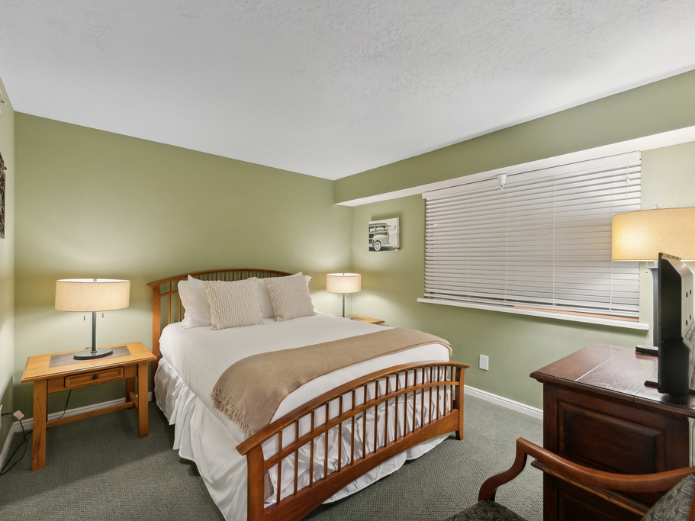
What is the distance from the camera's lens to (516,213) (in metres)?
3.12

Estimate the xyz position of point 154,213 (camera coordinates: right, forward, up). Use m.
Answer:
(-1.92, 3.34, 0.46)

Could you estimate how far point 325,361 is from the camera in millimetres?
2040

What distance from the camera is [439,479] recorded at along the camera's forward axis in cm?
212

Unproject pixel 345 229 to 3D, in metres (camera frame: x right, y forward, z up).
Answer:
(-0.02, 4.98, 0.46)

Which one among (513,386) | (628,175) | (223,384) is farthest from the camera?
(513,386)

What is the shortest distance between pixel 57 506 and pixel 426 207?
384cm

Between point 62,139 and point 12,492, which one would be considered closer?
point 12,492

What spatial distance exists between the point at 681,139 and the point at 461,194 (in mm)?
1701

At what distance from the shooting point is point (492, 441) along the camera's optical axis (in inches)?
102

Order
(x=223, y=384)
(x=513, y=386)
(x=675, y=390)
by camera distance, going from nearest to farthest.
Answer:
1. (x=675, y=390)
2. (x=223, y=384)
3. (x=513, y=386)

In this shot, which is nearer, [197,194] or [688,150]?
[688,150]

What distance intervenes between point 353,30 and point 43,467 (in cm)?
329

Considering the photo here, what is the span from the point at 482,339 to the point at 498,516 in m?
2.32

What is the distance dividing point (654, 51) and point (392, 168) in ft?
7.99

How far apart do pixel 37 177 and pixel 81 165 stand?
12.6 inches

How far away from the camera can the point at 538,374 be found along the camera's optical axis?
1.42 meters

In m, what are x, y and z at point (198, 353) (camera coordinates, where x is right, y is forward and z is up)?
(-1.06, 2.39, -0.66)

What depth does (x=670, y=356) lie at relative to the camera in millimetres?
1179

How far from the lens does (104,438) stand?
2.59m

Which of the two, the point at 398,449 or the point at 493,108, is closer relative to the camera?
the point at 398,449

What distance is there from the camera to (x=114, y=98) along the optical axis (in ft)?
8.08

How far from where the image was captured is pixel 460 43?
181 cm
